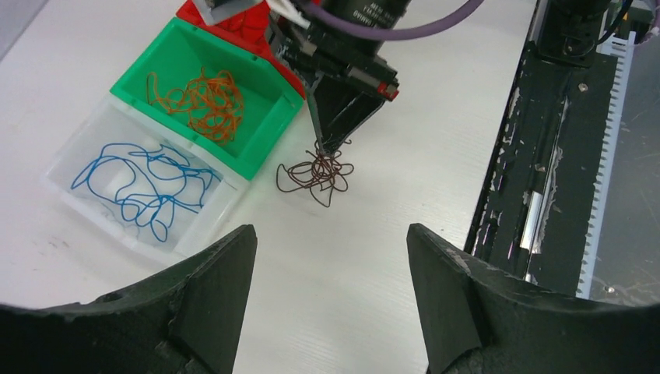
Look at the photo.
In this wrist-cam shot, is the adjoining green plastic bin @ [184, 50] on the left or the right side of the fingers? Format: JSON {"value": "left"}
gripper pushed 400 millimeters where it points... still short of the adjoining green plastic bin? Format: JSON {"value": false}
